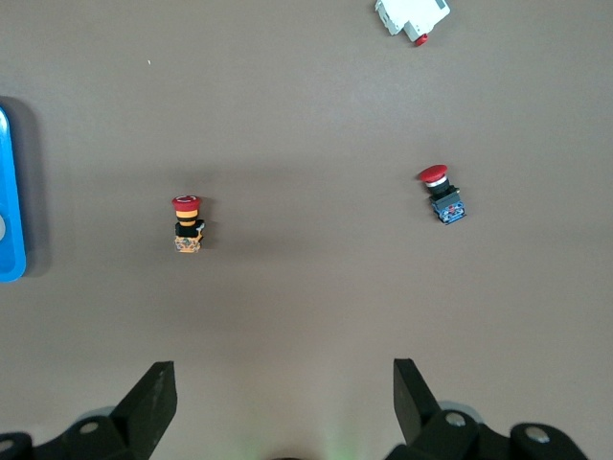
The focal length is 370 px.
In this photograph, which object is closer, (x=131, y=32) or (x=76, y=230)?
(x=131, y=32)

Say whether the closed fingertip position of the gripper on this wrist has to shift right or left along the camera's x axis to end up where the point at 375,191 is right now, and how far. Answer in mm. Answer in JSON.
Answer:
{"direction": "right", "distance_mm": 107}

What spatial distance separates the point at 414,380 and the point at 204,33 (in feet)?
1.627

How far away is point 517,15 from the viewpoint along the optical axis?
0.465 meters

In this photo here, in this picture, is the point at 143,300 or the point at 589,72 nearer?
the point at 589,72

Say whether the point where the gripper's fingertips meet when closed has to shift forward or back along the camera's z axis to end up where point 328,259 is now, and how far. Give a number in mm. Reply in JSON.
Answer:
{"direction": "forward", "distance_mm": 396}

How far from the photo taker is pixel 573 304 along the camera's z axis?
57.4 centimetres

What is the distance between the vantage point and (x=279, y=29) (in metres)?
0.473

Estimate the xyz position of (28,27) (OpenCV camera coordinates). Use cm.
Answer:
(-36.4, -26.5, 47.8)

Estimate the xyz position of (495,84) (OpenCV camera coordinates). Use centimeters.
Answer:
(24.8, -19.5, 48.7)

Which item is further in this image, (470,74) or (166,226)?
(166,226)

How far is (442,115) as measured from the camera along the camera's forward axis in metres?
0.500

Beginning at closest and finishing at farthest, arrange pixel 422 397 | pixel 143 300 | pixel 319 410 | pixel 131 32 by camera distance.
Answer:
1. pixel 422 397
2. pixel 131 32
3. pixel 143 300
4. pixel 319 410

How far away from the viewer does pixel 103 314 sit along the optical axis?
592 mm

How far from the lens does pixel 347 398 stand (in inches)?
24.77

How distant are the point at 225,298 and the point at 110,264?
184 mm

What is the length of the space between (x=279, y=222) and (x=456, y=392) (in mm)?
416

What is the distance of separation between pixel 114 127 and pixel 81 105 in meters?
0.050

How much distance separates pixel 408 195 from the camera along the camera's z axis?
53.1 cm

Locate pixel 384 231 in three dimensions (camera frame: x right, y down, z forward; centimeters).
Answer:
(11.2, 0.0, 54.6)

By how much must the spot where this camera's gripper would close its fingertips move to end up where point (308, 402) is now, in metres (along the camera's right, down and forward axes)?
(0.011, 0.234, 0.469)

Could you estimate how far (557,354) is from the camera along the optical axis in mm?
599

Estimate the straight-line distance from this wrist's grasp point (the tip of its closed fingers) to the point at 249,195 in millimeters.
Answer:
394

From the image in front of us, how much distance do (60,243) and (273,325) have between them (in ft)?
1.143

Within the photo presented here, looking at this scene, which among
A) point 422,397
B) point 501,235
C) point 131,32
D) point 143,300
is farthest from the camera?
point 143,300

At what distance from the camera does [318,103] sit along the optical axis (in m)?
0.498

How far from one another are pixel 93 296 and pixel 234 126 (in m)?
0.351
